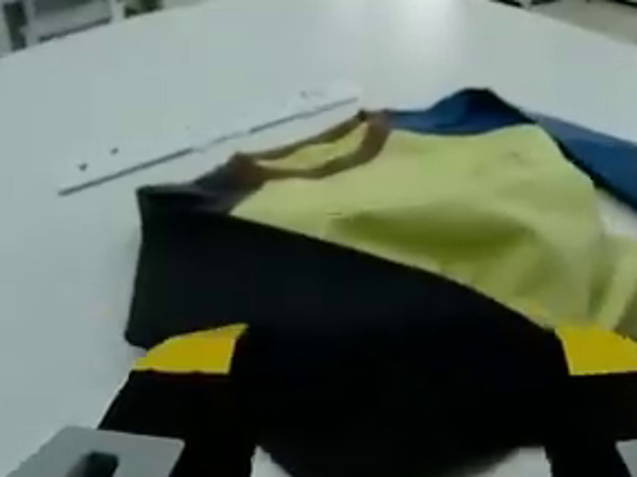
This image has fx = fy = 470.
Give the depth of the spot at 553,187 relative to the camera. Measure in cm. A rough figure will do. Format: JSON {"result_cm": 20}
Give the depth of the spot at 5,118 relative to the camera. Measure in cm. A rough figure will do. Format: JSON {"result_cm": 48}
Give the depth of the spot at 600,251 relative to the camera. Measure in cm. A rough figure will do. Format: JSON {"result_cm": 18}
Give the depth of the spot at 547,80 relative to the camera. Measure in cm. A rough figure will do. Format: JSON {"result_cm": 45}
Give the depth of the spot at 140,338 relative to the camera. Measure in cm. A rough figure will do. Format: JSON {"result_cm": 22}
